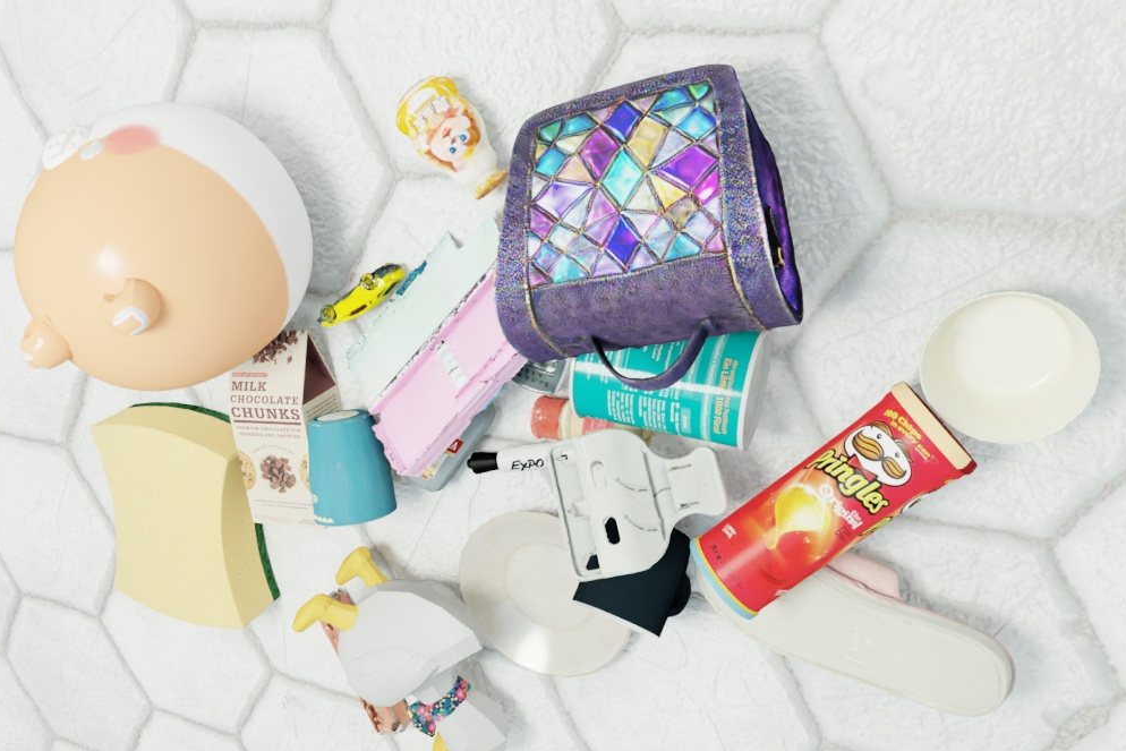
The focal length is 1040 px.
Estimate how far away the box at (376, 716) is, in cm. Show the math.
Edges: (327, 594), (397, 732)
True span ≈ 17.9 cm
Apparent span = sqrt((397 - 327)^2 + (732 - 594)^2) = 155 px
Distance from the camera = focal length * true span / apparent span = 1040 * 17.9 / 155 = 120.1 cm
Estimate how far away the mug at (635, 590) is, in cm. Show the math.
Edges: (574, 600), (688, 537)
True span ≈ 12.1 cm
Apparent span = sqrt((688 - 574)^2 + (600 - 537)^2) = 130 px
Distance from the camera = focal length * true span / apparent span = 1040 * 12.1 / 130 = 96.8 cm
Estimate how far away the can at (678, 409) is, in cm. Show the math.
Edges: (576, 358), (762, 398)
True span ≈ 16.0 cm
Apparent span = sqrt((762 - 576)^2 + (398 - 358)^2) = 190 px
Distance from the camera = focal length * true span / apparent span = 1040 * 16.0 / 190 = 87.6 cm
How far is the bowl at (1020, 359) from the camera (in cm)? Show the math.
Edges: (919, 368), (1100, 368)
True span ≈ 13.4 cm
Apparent span = 1100 - 919 = 181 px
Distance from the camera = focal length * true span / apparent span = 1040 * 13.4 / 181 = 77.0 cm
